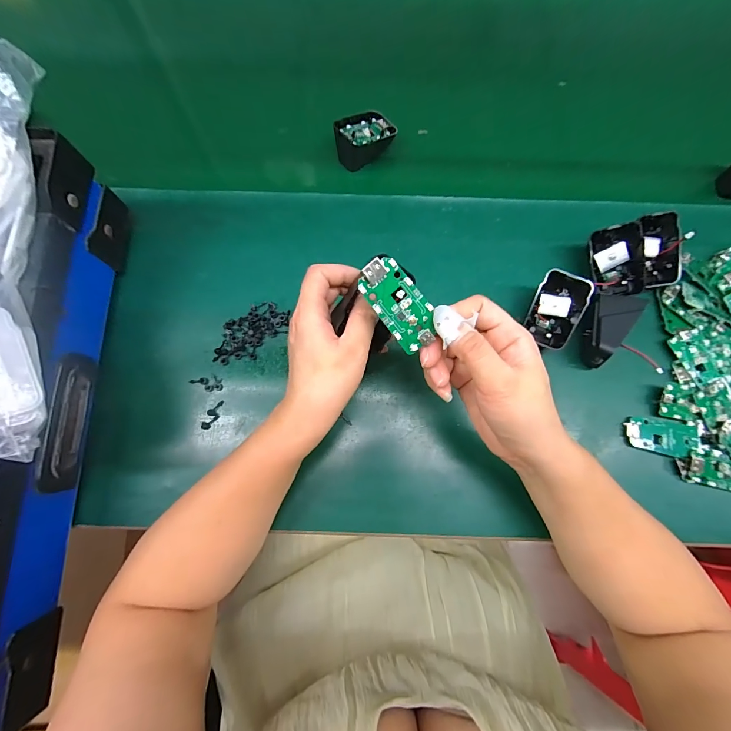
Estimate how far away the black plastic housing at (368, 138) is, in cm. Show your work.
Endpoints: (334, 133), (397, 133)
Real span ≈ 7.3 cm
Span in the image = 397 − 334 = 63 px
Focal length ≈ 340 px
Depth = focal length × real span ÷ span in the image = 340 × 7.3 ÷ 63 = 39.4 cm
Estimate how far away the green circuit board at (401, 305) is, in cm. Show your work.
Endpoints: (368, 262), (431, 343)
Real span ≈ 6.5 cm
Span in the image = √((431 − 368)² + (343 − 262)²) = 103 px
Depth = focal length × real span ÷ span in the image = 340 × 6.5 ÷ 103 = 21.5 cm
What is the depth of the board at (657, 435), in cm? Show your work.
Endpoints: (623, 424), (700, 443)
Real span ≈ 7.4 cm
Span in the image = √((700 − 623)² + (443 − 424)²) = 79 px
Depth = focal length × real span ÷ span in the image = 340 × 7.4 ÷ 79 = 31.8 cm
